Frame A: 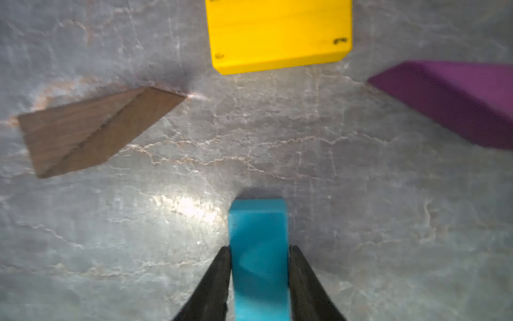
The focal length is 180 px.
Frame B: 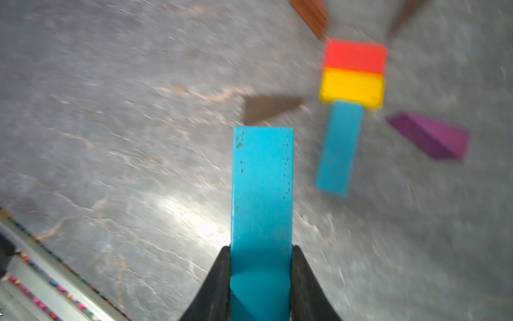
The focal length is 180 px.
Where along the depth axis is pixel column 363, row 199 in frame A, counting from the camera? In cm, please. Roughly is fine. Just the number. 10
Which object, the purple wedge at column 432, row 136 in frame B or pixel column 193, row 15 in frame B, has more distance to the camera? pixel column 193, row 15 in frame B
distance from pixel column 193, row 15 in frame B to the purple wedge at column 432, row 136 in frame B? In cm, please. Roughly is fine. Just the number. 29
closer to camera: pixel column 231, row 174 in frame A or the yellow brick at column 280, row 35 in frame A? yellow brick at column 280, row 35 in frame A
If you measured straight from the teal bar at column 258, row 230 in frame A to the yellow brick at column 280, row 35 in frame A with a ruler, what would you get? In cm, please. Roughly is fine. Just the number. 8
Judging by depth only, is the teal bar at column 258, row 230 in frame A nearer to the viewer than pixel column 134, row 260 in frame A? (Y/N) Y
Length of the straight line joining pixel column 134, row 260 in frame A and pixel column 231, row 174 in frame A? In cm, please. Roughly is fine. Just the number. 8
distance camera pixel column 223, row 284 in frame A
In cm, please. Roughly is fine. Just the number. 8
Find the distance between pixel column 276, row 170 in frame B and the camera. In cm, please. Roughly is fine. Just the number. 8
